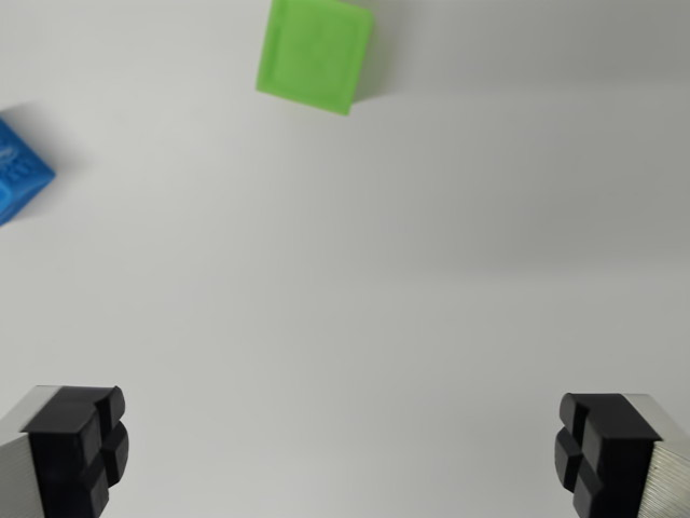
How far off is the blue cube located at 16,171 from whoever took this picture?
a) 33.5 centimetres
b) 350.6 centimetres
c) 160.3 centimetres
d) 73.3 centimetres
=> a
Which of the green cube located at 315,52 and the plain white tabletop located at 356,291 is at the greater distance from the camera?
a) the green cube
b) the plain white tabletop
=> b
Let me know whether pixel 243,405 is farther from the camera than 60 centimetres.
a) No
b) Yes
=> a
